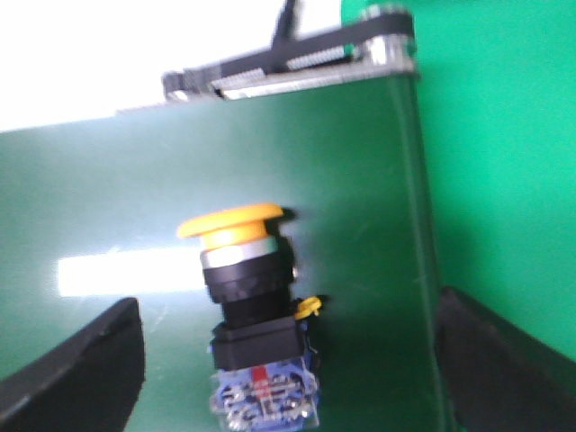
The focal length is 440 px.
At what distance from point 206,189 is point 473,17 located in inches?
7.12

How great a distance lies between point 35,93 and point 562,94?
0.986 ft

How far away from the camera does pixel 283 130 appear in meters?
0.19

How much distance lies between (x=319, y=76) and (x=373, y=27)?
0.03 meters

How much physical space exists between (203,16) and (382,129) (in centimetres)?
14.7

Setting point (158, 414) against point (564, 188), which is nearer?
point (158, 414)

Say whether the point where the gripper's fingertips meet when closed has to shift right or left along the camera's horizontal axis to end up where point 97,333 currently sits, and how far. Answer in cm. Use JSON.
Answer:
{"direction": "left", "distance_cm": 4.1}

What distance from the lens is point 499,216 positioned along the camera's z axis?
0.779ft

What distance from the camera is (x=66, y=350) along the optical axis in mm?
86

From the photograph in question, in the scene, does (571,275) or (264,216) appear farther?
(571,275)

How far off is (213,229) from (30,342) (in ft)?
0.33

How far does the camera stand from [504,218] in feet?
0.78

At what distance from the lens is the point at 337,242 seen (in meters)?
0.18

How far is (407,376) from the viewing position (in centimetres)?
17.3

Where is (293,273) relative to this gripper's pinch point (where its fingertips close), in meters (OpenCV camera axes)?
(0.001, -0.004, 0.065)

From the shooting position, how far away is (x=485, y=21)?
0.817 ft

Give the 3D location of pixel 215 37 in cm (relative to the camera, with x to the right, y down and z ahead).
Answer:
(-4.1, -10.0, 26.6)

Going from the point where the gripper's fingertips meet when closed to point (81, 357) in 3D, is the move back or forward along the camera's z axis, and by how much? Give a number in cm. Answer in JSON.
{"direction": "back", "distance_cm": 3.3}

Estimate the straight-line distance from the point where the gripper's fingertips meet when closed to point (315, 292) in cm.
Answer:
6.4

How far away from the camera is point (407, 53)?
0.19 meters

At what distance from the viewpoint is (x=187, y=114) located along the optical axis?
7.56 inches

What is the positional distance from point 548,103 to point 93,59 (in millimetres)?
262

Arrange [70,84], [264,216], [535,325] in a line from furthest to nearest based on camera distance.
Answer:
[70,84] > [535,325] > [264,216]

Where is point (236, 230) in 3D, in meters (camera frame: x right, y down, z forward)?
(-0.018, 0.009, 0.163)

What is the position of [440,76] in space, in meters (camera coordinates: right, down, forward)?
(0.087, -0.072, 0.250)

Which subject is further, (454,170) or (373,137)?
(454,170)

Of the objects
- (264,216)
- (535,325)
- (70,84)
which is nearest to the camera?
(264,216)
